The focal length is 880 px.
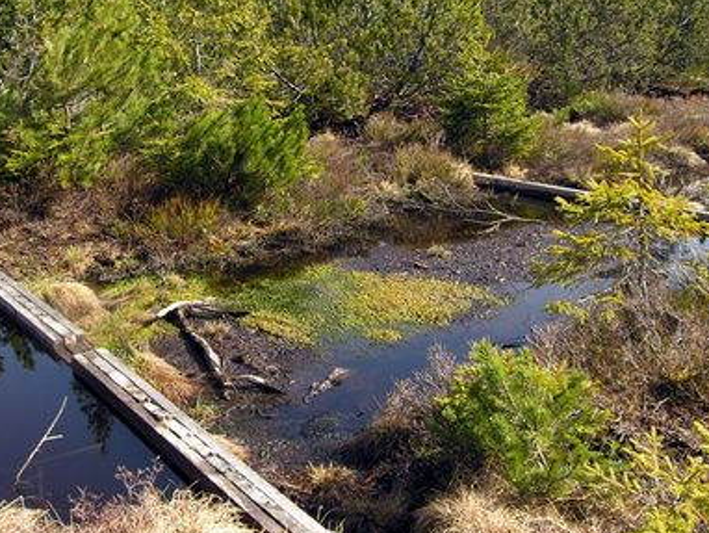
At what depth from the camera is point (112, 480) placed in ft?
23.1

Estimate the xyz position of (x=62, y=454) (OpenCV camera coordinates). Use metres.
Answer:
(-2.49, 1.59, 7.53)

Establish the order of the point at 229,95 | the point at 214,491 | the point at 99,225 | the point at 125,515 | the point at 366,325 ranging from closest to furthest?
1. the point at 125,515
2. the point at 214,491
3. the point at 366,325
4. the point at 99,225
5. the point at 229,95

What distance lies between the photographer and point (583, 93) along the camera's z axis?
22915 mm

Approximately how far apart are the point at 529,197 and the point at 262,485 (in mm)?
11456

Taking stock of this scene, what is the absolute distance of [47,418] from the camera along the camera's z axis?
26.8 ft

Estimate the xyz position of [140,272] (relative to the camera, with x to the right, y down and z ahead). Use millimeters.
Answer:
(-2957, 75, 12061)

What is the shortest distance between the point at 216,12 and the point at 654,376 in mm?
10332

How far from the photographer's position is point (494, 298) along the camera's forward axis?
453 inches

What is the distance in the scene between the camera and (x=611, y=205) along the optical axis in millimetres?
7236

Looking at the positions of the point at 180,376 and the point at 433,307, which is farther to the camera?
the point at 433,307

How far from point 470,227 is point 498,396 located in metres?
9.28

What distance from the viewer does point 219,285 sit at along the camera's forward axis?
1186 cm

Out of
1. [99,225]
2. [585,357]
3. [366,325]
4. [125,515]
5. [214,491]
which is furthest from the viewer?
[99,225]

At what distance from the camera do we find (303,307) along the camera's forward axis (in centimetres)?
1109

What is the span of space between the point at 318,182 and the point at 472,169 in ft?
12.6

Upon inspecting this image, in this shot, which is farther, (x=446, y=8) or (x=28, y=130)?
(x=446, y=8)

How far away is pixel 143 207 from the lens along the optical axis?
43.4 ft

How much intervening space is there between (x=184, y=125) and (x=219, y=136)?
1.15m

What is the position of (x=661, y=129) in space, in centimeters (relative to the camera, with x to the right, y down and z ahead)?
(711, -321, 2079)

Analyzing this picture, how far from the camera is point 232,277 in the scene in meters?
12.2

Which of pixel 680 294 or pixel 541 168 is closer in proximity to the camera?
pixel 680 294

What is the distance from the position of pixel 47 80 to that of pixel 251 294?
4284 mm
